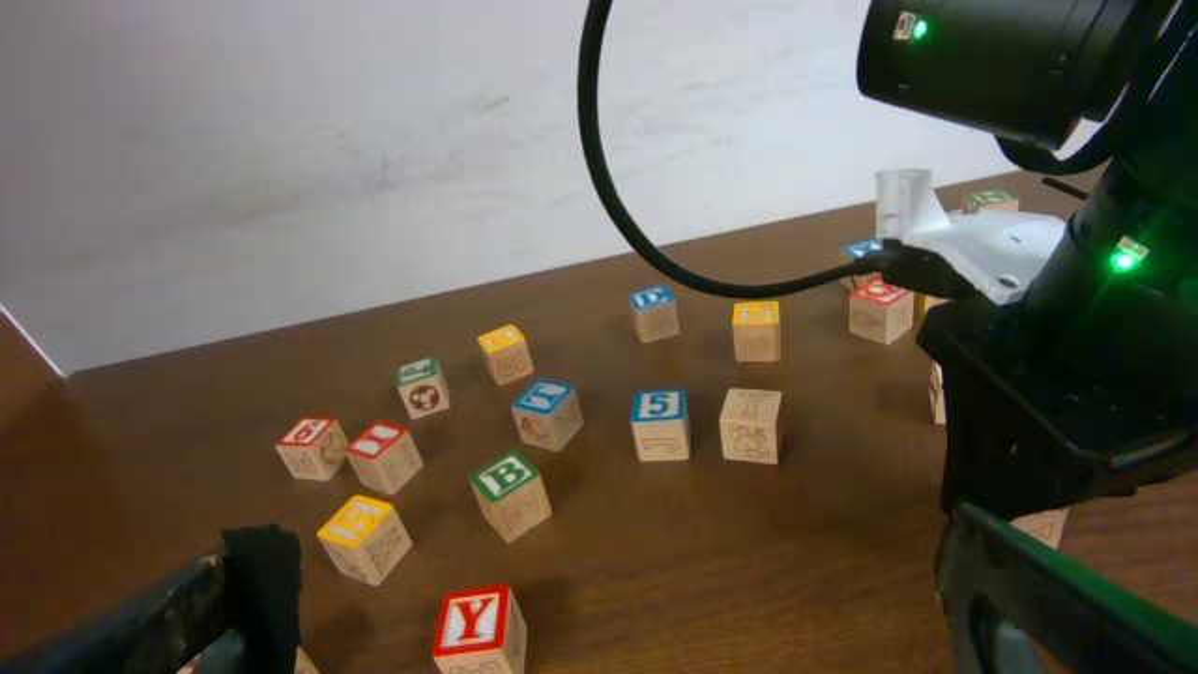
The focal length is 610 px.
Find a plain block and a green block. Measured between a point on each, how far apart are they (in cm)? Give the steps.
Plain block: at (751, 437), depth ≈ 32.9 cm
Green block: at (510, 470), depth ≈ 32.6 cm
Offset in the image plane ≈ 13.1 cm
Depth offset = 32.9 - 32.6 = 0.3 cm
Total distance = √(offset in the image plane² + depth offset²) = √(13.1² + 0.3²) = 13.1 cm
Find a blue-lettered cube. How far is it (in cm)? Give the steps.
Location: (659, 405)
Opposite edges: (659, 390), (659, 459)
Size in the image = 459 - 390 = 69 px
Physical size ≈ 4.0 cm
Distance from the camera = focal length · physical size / size in the image = 610 · 4.0 / 69 = 35.4 cm
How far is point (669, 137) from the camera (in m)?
0.569
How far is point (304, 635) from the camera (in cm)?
8.9
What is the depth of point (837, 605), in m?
0.258
